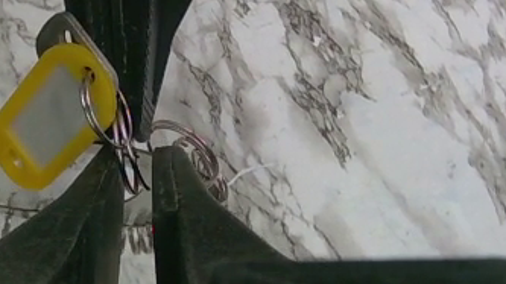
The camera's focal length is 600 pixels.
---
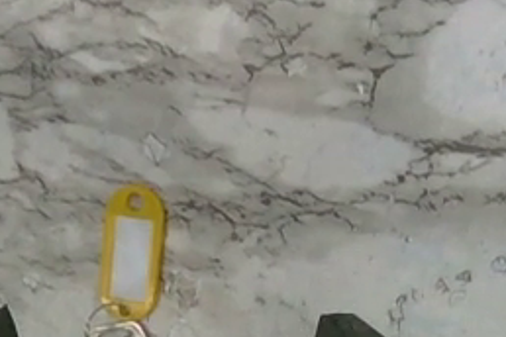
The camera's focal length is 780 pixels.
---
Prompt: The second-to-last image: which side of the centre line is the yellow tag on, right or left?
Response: left

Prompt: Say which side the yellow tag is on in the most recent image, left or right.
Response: left

